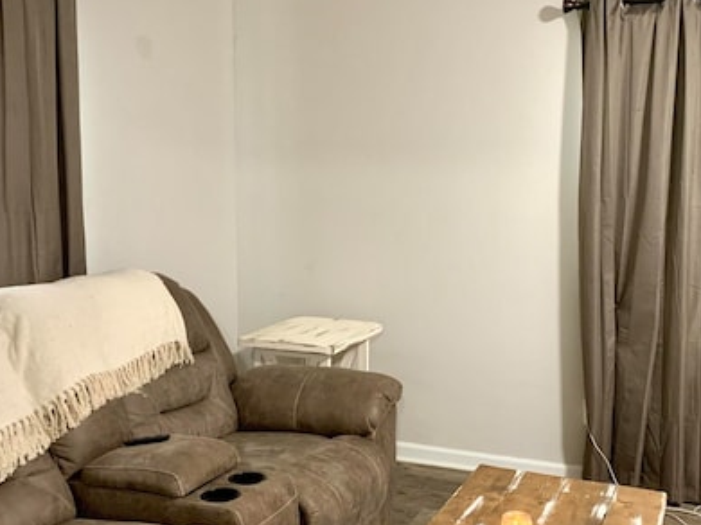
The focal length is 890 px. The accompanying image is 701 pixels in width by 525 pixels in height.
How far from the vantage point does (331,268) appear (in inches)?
179

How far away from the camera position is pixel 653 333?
3.76 metres

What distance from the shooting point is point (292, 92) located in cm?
453

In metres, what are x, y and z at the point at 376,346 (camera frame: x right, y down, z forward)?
(0.13, 0.42, 4.47)

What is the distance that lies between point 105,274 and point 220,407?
666 mm

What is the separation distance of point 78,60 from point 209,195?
1.17 metres

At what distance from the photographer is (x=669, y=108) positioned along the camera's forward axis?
3.67m

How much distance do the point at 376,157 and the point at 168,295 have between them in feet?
4.73

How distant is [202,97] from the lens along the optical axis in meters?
4.39

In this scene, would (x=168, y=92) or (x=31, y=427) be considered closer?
(x=31, y=427)

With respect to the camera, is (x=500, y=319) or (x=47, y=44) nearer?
(x=47, y=44)

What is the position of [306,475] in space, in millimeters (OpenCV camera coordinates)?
(-142, 689, 2885)

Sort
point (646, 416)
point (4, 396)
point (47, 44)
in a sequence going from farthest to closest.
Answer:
point (646, 416), point (47, 44), point (4, 396)

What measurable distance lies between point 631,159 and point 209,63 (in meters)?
2.07

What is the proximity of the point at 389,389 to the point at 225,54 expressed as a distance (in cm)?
207

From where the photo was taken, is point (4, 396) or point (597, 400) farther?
point (597, 400)

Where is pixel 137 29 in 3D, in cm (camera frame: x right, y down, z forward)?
(-92, -100, 388)

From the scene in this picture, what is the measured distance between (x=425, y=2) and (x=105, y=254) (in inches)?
73.8

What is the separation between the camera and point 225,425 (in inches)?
135

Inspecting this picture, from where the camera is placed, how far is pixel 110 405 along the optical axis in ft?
9.63

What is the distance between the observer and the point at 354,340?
397 centimetres

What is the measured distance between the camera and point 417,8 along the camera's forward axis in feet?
13.8

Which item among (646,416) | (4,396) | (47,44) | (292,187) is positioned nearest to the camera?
(4,396)
